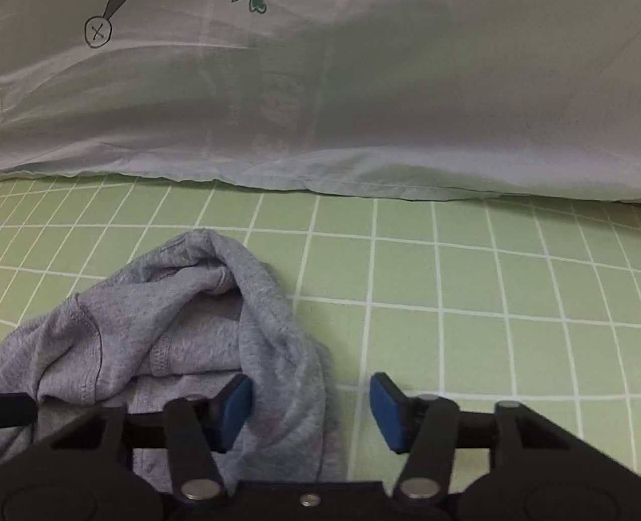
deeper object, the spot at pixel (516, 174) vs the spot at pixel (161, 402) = The spot at pixel (516, 174)
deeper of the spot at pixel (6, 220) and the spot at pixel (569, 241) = The spot at pixel (6, 220)
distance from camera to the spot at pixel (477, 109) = 19.7 centimeters
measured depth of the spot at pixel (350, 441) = 14.3 centimeters
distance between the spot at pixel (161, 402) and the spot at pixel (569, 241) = 26.6 centimeters
